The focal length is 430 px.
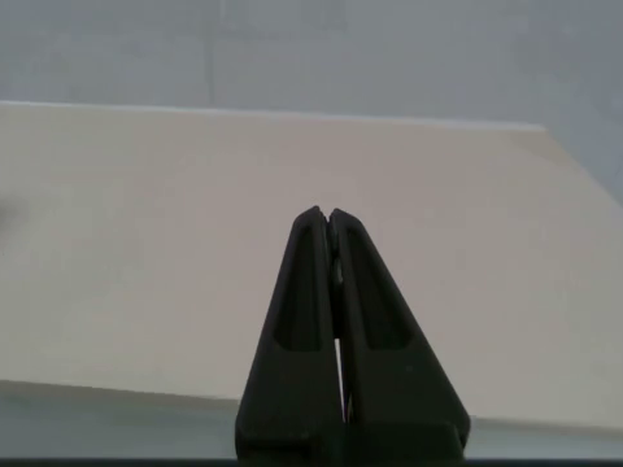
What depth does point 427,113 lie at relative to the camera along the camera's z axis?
81.0 centimetres

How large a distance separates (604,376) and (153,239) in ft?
1.393

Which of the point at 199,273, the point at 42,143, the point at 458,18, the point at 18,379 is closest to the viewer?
the point at 18,379

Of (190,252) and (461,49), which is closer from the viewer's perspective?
(190,252)

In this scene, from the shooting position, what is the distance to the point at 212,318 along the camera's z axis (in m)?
0.367

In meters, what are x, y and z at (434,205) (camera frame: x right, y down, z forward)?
(0.142, -0.033, 0.502)

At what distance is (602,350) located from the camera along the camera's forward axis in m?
0.372

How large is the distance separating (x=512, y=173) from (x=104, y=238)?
501 millimetres

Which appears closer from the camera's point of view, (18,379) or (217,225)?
(18,379)

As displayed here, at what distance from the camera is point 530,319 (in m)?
0.390

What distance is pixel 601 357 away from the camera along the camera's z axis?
0.368 meters

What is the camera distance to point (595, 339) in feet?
1.247

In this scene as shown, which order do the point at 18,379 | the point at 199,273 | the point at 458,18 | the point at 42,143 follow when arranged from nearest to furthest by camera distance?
the point at 18,379 < the point at 199,273 < the point at 42,143 < the point at 458,18

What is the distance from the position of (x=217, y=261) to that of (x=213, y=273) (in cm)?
1.5

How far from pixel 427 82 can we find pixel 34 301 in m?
0.714

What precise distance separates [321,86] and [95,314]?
57.8 cm

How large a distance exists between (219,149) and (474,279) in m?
0.349

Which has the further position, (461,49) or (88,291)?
(461,49)

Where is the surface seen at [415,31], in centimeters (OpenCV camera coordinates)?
(17.9, -34.9, 73.7)

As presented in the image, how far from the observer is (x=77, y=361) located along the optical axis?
13.07 inches

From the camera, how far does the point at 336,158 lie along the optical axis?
22.09 inches

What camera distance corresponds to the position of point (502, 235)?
47.1 cm

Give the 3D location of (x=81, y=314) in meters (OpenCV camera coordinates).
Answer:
(-0.201, 0.071, 0.360)
